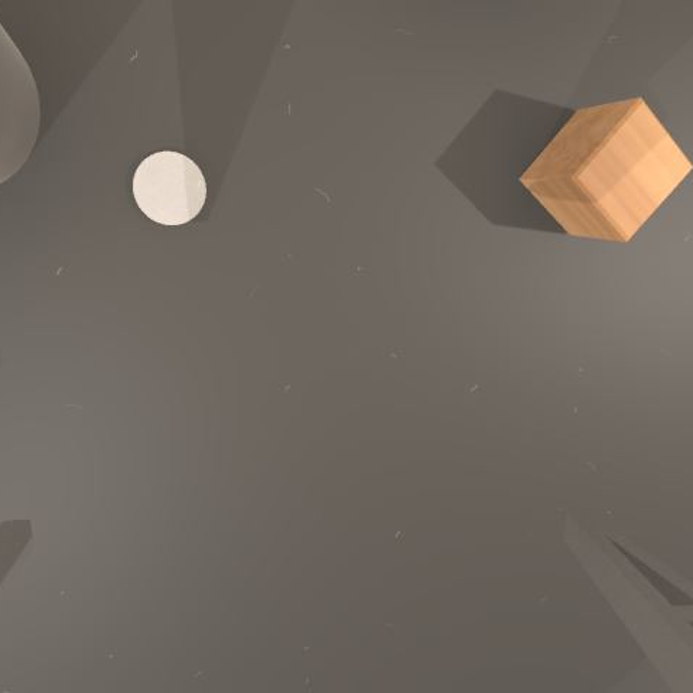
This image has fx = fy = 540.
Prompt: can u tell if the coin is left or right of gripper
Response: Left.

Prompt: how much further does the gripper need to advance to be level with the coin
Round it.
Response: 0.09 m.

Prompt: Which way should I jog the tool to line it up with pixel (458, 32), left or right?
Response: Right.

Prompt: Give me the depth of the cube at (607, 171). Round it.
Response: 0.16 m.

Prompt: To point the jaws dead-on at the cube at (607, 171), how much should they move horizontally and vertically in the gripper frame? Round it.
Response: Right: 0.09 m, up: 0.06 m.

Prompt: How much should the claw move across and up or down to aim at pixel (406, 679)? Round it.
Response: Right: 0.05 m, down: 0.15 m.

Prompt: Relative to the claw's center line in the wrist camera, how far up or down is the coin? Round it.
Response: Up: 0.06 m.

